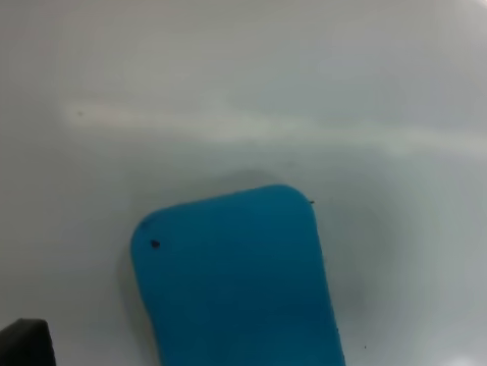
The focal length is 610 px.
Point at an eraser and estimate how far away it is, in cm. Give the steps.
Location: (248, 330)
Edge pixels: (160, 358), (334, 320)
Size in pixels = √((334 - 160)² + (358 - 320)²) = 178 px
Real size ≈ 5.0 cm
Distance = focal length × real size / size in pixels = 610 × 5.0 / 178 = 17.1 cm
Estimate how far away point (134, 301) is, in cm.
17.4
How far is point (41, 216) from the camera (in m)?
0.170
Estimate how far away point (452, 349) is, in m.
0.182
